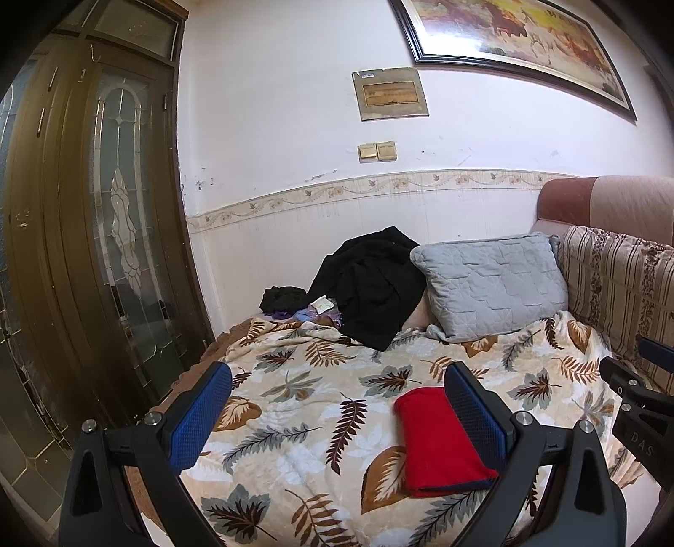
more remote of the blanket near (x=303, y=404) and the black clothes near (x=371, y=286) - The black clothes.
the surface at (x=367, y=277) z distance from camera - 0.947 m.
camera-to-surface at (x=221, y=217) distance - 1.254 m.
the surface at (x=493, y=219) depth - 1.037 m.
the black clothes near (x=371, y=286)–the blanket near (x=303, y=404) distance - 0.493 m.
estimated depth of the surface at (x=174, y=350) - 1.074 m.
